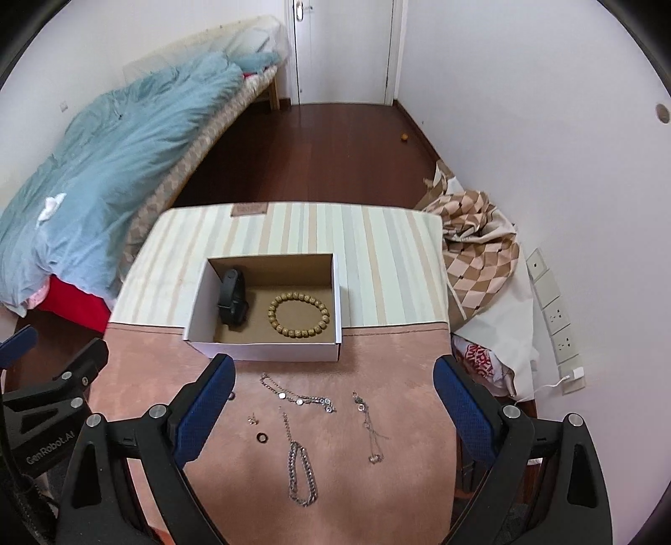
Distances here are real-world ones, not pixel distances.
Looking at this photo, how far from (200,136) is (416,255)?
0.807 m

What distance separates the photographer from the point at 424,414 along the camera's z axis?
279 mm

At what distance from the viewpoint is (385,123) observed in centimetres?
168.3

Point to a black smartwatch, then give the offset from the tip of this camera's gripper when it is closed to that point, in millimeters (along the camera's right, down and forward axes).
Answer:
(232, 302), offset (-129, -14, 183)

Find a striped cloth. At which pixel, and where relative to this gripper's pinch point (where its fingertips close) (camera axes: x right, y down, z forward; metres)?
(377,234), offset (0.074, -0.122, 0.305)

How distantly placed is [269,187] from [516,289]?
115.6cm

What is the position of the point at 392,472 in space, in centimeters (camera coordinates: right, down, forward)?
(6.9, 22.1, 24.0)

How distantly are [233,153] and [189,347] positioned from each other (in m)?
1.514

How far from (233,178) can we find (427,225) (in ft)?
3.889

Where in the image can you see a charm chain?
(295,398)

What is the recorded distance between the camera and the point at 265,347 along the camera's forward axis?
0.871ft

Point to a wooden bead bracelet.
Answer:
(298, 315)

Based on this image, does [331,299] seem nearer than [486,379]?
Yes

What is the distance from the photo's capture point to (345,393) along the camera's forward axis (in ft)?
0.972

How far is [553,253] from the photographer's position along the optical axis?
538 millimetres

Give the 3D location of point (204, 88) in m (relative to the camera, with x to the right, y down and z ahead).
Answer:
(-0.520, -0.796, 0.720)

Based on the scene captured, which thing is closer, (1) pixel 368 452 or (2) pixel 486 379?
(1) pixel 368 452

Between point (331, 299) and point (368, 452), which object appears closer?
point (368, 452)

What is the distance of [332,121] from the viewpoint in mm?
1670

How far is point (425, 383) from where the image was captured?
30.1cm

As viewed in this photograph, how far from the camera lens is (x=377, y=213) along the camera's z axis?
1.521ft

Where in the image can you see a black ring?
[261, 437]

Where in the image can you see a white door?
[344, 50]
